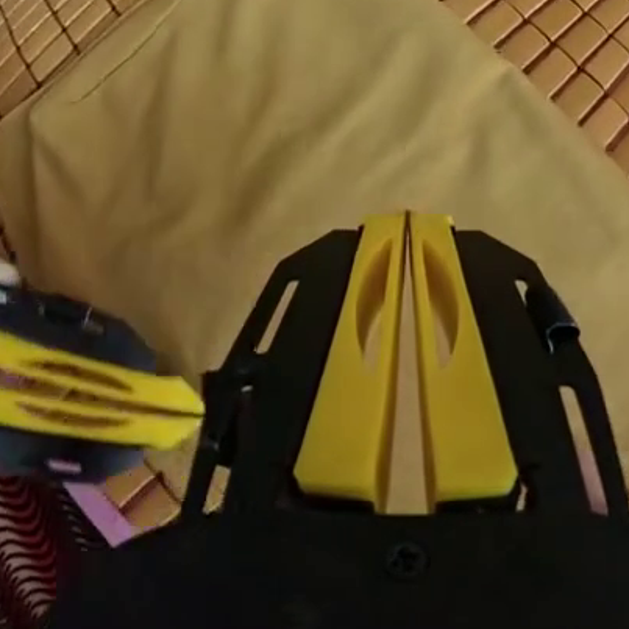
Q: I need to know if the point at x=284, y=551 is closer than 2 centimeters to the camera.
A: No
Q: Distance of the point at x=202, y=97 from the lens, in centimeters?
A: Close to 21.8 centimeters.
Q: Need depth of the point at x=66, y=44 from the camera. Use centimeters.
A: Around 23.8 centimeters.
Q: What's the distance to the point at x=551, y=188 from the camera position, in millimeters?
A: 190 millimeters or so.
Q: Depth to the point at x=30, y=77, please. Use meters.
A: Estimated at 0.245 meters.
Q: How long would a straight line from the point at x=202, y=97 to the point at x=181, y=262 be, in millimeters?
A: It comes to 90 millimeters.
